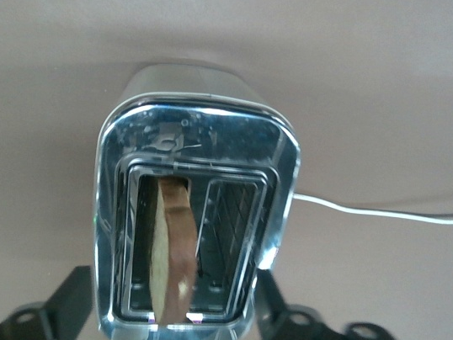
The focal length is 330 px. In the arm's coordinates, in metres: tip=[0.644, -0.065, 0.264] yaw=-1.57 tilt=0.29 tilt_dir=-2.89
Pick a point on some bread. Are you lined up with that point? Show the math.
Bread: at (173, 261)
Spot straight below the gripper: (173, 221)
Gap right in the image: about -0.001 m
Gap up in the image: about -0.020 m
Image right, in the arm's axes = (cos(yaw), sin(yaw)) = (cos(-1.57), sin(-1.57)) = (0.001, -1.000)
Image up, in the arm's axes = (-sin(yaw), cos(yaw)) = (1.000, 0.001)
Move = gap right * image right + gap up * image up = -0.001 * (0.001, -1.000) + (-0.020) * (1.000, 0.001) = (-0.020, 0.001) m
Goal = tip + move = (0.644, -0.065) + (-0.020, 0.001) = (0.624, -0.064) m
Length of the move = sqrt((-0.020)^2 + 0.001^2) = 0.02002 m
Lined up (within 0.02 m)? 0.02002 >= 0.02, so no
